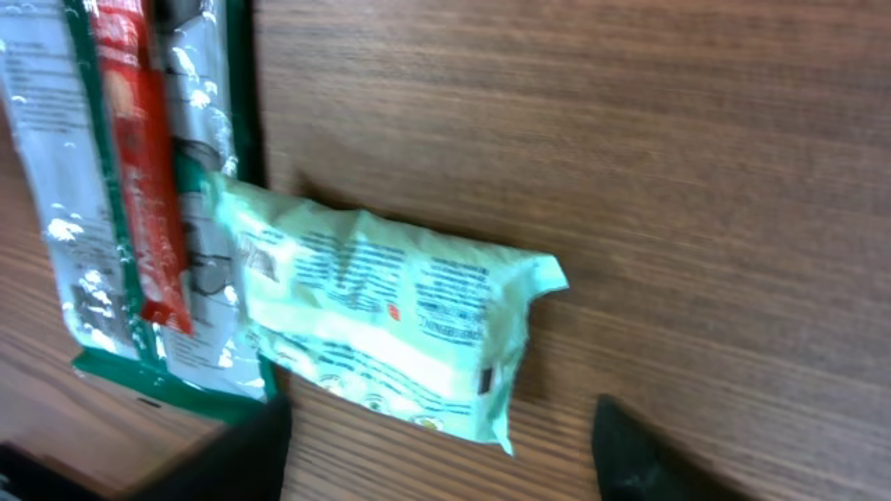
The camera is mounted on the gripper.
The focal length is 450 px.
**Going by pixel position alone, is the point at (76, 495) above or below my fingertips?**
below

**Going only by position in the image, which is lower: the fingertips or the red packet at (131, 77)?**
the fingertips

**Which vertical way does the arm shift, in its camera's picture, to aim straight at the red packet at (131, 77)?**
up

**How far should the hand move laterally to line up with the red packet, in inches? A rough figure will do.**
left: 4

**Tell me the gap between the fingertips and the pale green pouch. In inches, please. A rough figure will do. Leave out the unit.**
2

